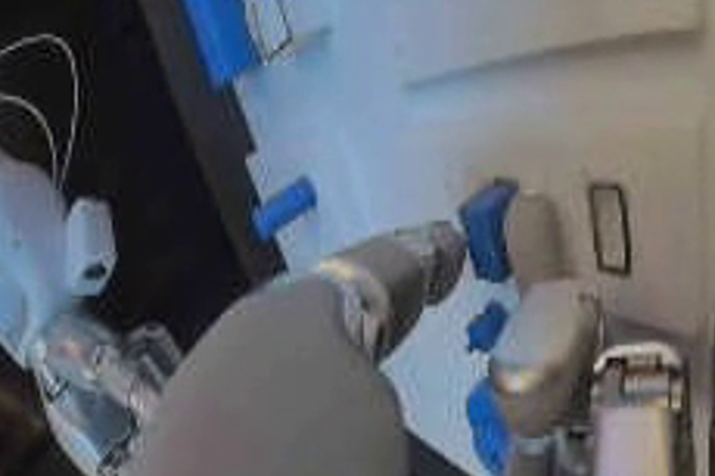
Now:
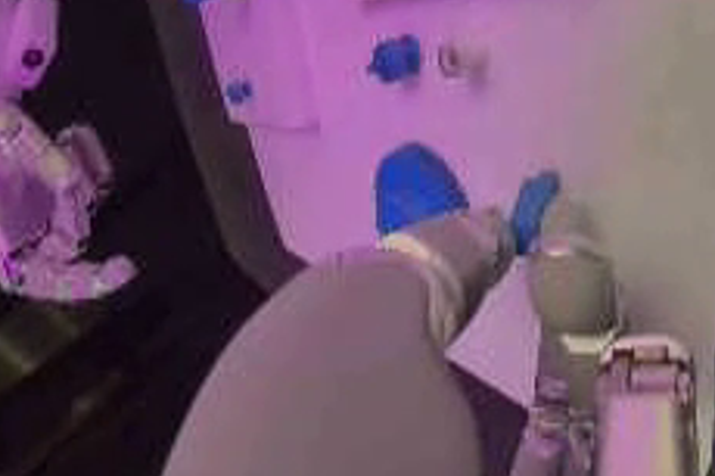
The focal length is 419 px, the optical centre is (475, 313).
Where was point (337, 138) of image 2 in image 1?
[424, 350]
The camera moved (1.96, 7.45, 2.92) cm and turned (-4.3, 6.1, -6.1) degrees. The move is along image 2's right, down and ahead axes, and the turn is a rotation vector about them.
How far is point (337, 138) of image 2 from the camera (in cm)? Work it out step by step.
Match in image 1: (424, 350)
Lens distortion: too large to triangulate
Estimated depth ≈ 22.6 cm
